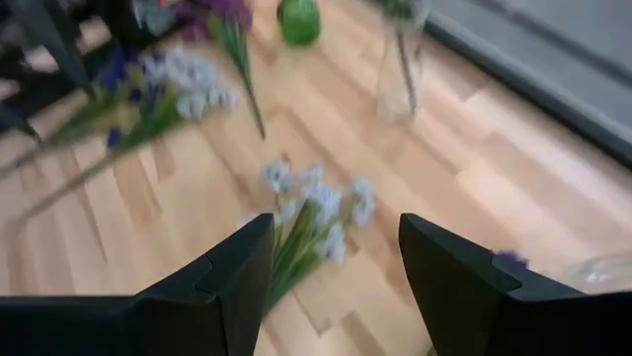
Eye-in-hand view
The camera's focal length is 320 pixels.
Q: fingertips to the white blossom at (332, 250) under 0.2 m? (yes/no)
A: no
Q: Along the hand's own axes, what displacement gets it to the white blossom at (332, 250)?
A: right: 0.008 m, down: 0.141 m, forward: 0.197 m
